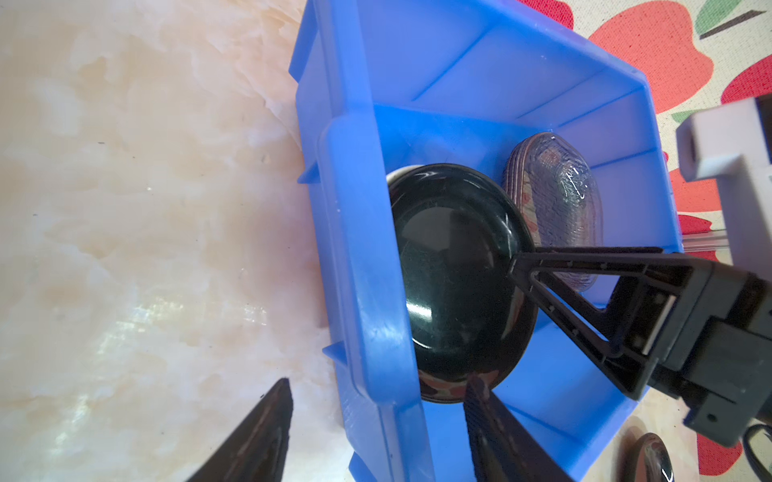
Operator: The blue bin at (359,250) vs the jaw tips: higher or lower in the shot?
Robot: The blue bin at (359,250) is higher in the shot.
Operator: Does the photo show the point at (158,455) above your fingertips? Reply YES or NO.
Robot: NO.
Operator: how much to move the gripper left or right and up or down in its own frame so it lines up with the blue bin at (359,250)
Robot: Move 0.2 inches left and 1.7 inches up.
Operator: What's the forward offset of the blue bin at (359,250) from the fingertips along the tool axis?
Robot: 0.7 inches ahead.
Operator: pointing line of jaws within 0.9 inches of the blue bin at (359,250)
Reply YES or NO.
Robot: NO
